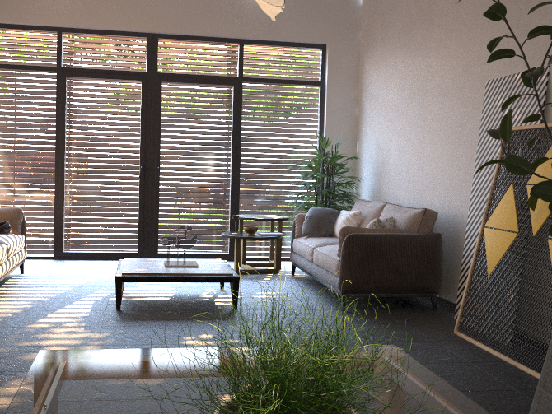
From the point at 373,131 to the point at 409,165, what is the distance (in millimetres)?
1343

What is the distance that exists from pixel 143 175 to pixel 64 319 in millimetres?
3893

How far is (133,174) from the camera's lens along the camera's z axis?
942 centimetres

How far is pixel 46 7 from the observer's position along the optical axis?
8951 mm

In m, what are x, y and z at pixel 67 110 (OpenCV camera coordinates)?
(-2.64, -1.22, 9.23)

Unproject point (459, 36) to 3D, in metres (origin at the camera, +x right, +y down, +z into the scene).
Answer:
(1.67, -1.56, 6.64)

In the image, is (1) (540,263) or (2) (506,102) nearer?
(2) (506,102)

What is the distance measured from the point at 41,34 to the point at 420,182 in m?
5.07

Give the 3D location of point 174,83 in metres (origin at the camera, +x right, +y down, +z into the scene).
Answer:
(-1.32, -1.60, 9.46)

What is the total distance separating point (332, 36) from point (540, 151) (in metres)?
5.04

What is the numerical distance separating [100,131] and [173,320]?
4244 mm

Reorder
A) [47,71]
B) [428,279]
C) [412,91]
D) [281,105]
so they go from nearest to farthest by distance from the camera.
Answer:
[428,279]
[412,91]
[47,71]
[281,105]

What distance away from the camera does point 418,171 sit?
7546 millimetres

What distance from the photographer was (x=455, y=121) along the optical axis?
6.69 meters

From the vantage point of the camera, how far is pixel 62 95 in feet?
30.0

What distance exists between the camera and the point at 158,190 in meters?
9.42

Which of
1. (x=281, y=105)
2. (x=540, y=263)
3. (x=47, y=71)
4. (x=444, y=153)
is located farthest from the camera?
(x=281, y=105)

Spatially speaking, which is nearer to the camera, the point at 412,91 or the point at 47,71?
the point at 412,91

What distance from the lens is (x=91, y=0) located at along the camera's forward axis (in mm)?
9044

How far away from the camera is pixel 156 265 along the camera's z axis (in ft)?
22.0

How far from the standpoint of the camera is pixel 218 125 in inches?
377

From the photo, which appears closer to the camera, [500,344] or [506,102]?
[506,102]

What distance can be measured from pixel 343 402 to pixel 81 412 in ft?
1.90
